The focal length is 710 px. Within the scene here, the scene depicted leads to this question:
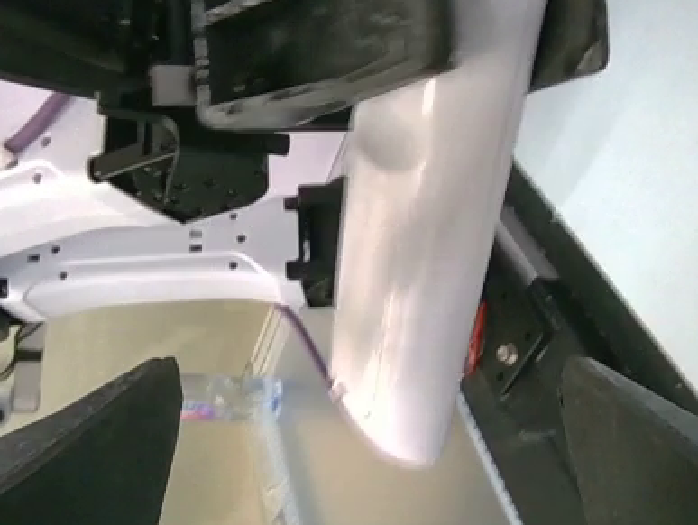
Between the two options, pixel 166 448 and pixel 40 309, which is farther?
pixel 40 309

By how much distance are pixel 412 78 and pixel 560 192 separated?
1.246ft

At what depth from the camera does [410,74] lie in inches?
4.32

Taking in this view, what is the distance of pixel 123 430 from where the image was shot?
0.12 m

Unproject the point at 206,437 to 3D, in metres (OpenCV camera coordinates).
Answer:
(-0.210, 0.259, 1.039)

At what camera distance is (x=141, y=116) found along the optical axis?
28.0 cm

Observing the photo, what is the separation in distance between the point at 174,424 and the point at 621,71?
0.38 meters

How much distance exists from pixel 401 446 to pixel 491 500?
36.8 cm

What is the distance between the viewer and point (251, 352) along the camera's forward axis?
102.4cm

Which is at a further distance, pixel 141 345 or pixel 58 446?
pixel 141 345

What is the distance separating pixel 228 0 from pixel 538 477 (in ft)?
1.24

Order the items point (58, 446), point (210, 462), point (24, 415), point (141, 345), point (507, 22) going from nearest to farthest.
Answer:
point (58, 446), point (507, 22), point (24, 415), point (141, 345), point (210, 462)

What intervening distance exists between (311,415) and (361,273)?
27.17 inches

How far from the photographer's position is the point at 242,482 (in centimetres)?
104.0

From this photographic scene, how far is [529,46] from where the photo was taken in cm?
11.8

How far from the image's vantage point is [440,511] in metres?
0.55

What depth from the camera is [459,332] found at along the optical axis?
0.482 ft

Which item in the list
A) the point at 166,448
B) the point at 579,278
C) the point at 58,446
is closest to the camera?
the point at 58,446

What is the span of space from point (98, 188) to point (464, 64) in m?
0.25

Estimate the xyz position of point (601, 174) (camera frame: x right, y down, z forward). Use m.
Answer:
(0.157, -0.055, 0.434)

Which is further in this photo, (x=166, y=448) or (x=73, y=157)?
(x=73, y=157)

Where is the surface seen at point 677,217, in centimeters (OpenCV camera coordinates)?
(17.8, -2.4, 37.7)

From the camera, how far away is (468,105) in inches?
4.80
